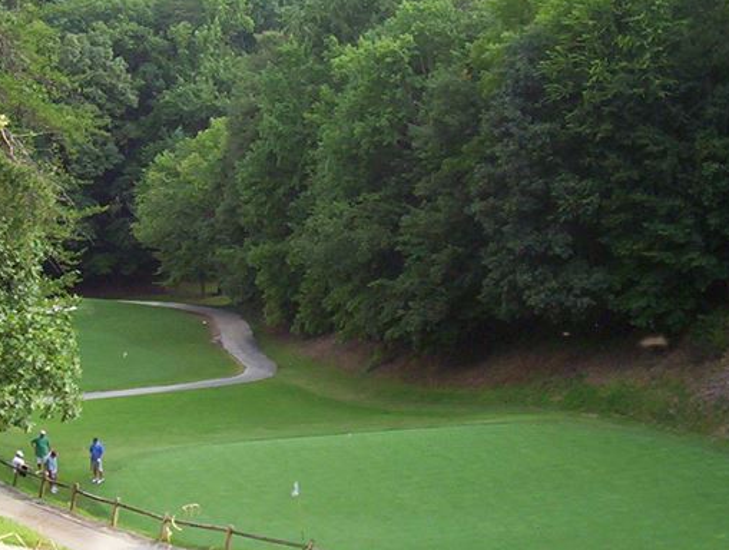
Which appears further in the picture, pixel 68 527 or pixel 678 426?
pixel 678 426

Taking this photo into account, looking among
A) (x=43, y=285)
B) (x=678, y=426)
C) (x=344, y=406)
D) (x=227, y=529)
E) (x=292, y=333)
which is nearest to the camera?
(x=227, y=529)

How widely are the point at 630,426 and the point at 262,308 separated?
32627 millimetres

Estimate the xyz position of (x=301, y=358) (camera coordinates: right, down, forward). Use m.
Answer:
(-2.90, 3.85, 55.07)

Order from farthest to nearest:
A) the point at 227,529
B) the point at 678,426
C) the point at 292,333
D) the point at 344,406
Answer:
the point at 292,333, the point at 344,406, the point at 678,426, the point at 227,529

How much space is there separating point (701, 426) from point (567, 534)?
1372 cm

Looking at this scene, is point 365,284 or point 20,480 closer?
point 20,480

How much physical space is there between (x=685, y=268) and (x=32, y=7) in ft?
75.3

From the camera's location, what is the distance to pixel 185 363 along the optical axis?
53687 mm

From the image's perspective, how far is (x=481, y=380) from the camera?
45.7m

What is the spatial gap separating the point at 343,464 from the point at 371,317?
60.4 ft

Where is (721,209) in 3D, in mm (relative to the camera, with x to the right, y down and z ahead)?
(11497, -2109, 40761)

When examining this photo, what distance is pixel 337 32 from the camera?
61808 millimetres

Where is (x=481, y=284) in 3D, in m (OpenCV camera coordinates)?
(4.27, 0.35, 45.05)

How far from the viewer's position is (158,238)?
236 ft

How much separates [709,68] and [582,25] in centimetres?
445

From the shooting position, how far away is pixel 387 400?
45.5 m

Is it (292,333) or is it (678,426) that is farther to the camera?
(292,333)

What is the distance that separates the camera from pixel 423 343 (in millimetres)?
47044

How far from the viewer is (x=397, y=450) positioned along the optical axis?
102 ft

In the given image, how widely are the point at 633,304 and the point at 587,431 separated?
830 cm

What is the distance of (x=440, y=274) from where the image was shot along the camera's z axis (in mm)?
45033

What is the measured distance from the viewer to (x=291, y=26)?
67234 mm
